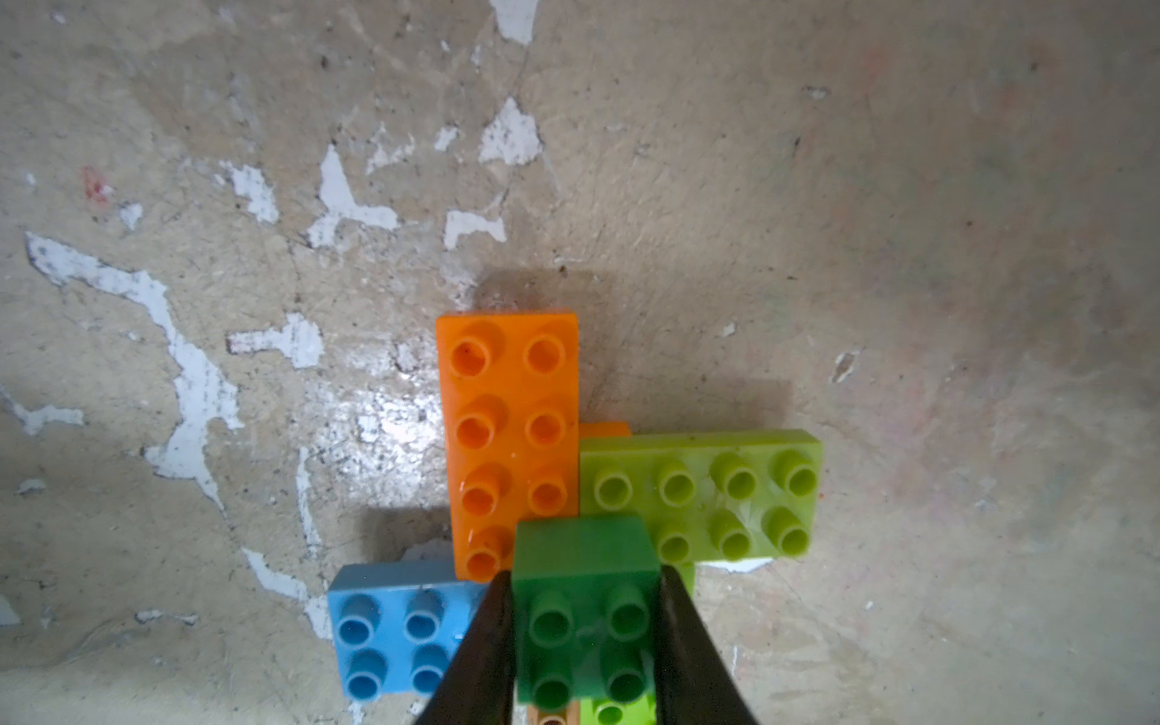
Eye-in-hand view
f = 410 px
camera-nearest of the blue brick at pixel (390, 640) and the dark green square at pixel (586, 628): the dark green square
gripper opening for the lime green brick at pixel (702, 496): 3.1 centimetres
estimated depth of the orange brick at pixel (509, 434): 9.6 centimetres
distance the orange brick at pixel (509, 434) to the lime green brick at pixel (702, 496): 5.2 centimetres
